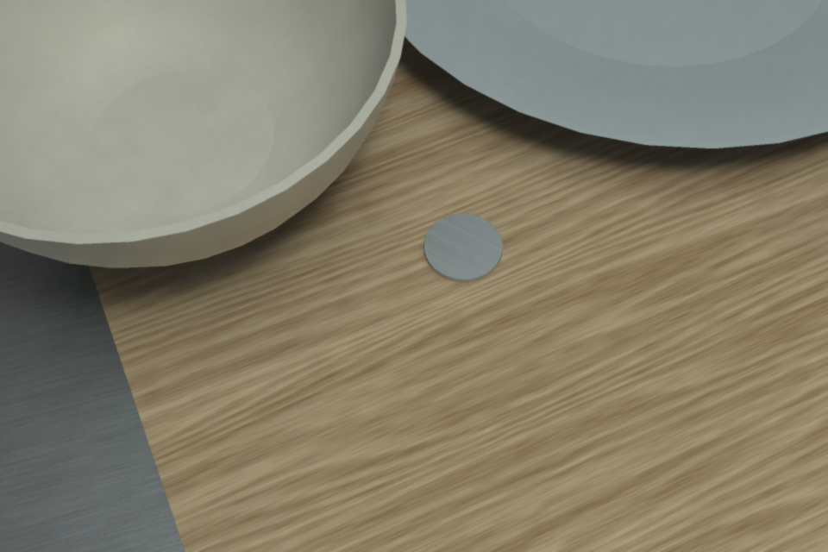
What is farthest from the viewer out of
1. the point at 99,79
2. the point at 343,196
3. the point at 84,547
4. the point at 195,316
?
the point at 99,79

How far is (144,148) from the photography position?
326 millimetres

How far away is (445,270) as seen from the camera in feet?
0.989

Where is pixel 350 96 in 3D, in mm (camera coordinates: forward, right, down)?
(312, -20, -58)

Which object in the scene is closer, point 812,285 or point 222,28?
point 812,285

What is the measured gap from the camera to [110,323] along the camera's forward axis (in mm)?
297

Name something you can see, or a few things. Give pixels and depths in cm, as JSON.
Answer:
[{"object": "coin", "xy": [463, 247], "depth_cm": 30.6}]

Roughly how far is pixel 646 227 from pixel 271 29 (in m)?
0.147

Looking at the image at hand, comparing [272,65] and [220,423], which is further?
[272,65]

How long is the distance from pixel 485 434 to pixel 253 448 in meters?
0.066

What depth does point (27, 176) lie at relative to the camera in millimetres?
310

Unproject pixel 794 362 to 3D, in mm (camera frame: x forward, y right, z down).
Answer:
(285, 112, 26)

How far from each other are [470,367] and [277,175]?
0.301 ft

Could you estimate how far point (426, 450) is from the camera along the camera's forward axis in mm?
273

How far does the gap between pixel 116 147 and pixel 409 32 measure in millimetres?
107

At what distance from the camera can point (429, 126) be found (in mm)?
334

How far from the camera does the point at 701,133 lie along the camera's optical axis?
305mm

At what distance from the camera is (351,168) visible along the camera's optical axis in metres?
0.325
